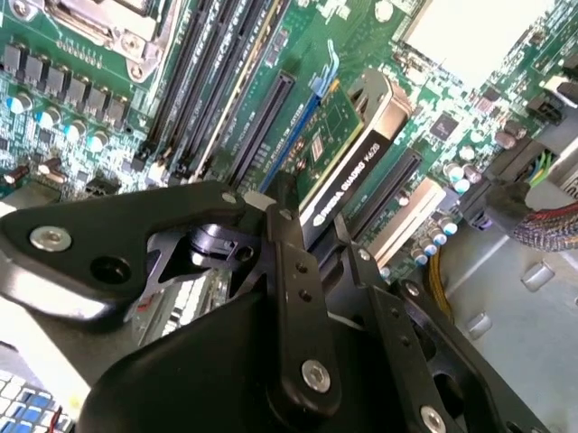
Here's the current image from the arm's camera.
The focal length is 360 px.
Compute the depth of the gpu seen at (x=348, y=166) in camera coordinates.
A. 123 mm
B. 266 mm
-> A
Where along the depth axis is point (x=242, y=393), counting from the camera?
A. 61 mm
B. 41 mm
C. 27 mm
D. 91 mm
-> A
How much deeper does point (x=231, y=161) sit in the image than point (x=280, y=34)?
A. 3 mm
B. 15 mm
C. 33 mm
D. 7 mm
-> C
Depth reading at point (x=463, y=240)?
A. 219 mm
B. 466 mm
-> A
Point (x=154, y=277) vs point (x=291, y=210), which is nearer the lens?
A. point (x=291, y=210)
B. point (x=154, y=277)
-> B
